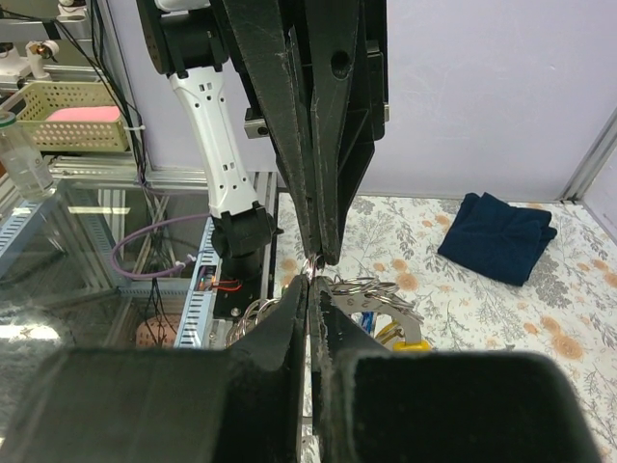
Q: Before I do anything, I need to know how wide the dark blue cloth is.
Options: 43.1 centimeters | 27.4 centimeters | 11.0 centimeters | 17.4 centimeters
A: 17.4 centimeters
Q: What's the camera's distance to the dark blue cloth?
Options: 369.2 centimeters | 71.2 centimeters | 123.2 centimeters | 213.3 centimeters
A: 71.2 centimeters
